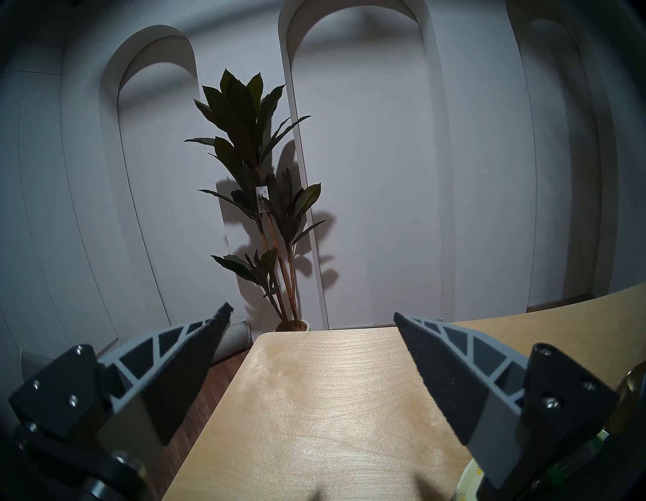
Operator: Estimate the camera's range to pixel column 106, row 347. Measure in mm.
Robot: 1663 millimetres
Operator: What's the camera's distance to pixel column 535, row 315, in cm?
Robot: 36.6 centimetres
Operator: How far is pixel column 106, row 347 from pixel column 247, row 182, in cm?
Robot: 182.4 centimetres
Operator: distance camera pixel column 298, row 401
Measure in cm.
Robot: 30.1 centimetres
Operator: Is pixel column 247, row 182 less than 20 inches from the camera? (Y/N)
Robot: N
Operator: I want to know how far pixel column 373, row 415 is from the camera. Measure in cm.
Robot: 26.4 centimetres
